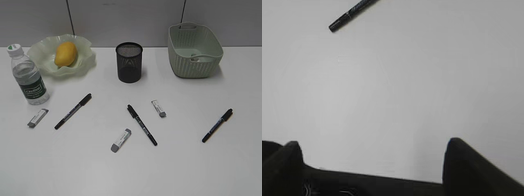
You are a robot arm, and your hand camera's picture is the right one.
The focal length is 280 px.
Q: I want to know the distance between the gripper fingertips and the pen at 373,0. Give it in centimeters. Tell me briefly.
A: That's about 26.8 cm.
